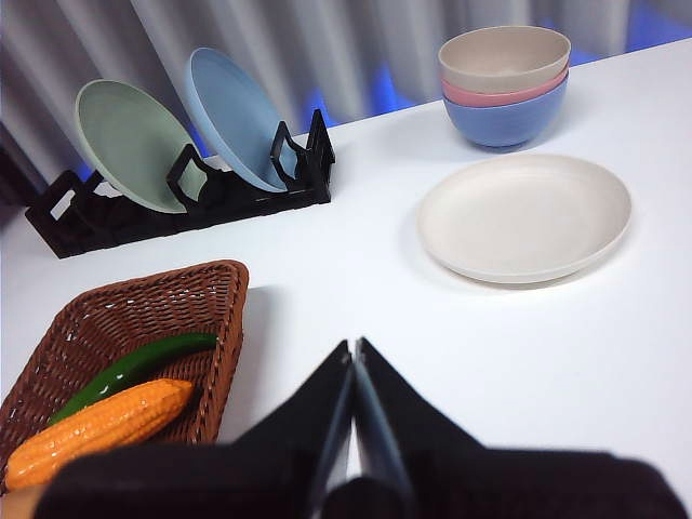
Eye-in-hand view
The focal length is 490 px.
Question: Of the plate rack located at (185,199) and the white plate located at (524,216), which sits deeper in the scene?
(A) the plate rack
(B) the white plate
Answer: A

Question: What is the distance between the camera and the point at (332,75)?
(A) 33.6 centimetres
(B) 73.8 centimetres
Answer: B

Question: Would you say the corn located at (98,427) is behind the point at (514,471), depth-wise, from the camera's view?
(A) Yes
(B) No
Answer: A

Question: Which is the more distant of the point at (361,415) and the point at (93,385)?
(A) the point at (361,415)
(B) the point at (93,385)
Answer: B

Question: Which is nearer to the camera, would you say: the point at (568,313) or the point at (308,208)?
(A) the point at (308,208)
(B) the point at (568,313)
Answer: B

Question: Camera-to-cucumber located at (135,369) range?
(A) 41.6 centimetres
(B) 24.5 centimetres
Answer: A

